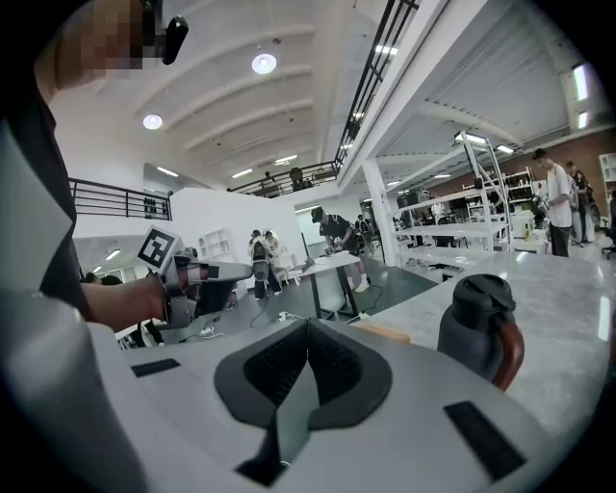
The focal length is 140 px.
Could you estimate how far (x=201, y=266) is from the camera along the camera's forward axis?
0.197 metres

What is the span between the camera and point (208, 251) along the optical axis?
3.455 m

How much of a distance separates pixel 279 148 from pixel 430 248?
719.1 centimetres

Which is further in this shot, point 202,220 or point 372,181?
point 202,220

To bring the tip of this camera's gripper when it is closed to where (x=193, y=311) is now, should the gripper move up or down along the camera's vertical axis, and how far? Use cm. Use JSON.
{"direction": "down", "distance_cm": 4.7}

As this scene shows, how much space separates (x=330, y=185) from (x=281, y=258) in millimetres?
3188

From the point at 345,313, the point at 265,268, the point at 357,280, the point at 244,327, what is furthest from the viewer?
the point at 265,268

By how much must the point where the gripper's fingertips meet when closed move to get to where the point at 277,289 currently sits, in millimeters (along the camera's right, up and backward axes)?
(-739, -882, -3114)

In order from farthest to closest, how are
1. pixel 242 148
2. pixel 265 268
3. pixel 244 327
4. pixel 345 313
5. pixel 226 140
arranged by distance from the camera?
pixel 242 148, pixel 226 140, pixel 265 268, pixel 244 327, pixel 345 313

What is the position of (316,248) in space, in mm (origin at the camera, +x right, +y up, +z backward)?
(235, -18, -5840)

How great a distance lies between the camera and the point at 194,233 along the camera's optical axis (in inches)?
135.62

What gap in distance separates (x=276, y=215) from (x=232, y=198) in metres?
1.285

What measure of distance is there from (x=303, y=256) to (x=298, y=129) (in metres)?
5.486

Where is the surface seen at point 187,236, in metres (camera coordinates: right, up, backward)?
(-3.533, 0.348, -3.447)

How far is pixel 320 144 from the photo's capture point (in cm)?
555.1

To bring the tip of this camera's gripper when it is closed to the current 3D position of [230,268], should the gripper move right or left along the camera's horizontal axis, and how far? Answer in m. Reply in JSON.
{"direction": "left", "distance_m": 0.122}

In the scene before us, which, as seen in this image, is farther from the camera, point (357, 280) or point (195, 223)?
point (195, 223)

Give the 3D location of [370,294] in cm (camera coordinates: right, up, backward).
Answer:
(88.4, -67.7, -202.0)

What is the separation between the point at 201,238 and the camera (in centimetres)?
341.7

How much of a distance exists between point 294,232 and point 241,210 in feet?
4.957

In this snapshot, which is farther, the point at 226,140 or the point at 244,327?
the point at 226,140

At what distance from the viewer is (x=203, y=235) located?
3464mm

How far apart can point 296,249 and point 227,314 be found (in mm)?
2135

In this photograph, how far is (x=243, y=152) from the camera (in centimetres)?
563.3

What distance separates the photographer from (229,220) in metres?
3.500

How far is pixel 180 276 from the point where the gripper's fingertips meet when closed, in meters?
0.208

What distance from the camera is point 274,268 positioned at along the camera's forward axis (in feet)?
10.631
